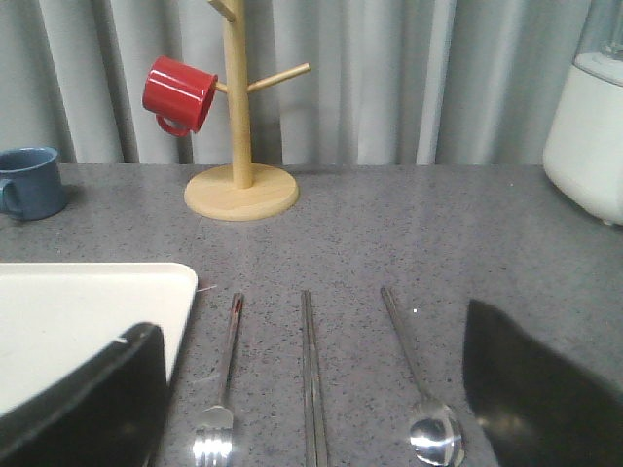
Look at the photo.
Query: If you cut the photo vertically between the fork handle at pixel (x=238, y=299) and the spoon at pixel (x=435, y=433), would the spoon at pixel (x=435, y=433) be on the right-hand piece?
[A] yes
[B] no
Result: [A] yes
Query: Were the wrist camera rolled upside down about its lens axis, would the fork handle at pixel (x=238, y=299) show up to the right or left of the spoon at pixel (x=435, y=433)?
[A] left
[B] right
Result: [B] right
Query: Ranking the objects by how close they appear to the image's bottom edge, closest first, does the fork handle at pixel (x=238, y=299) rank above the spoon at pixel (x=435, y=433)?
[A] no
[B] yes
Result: [A] no
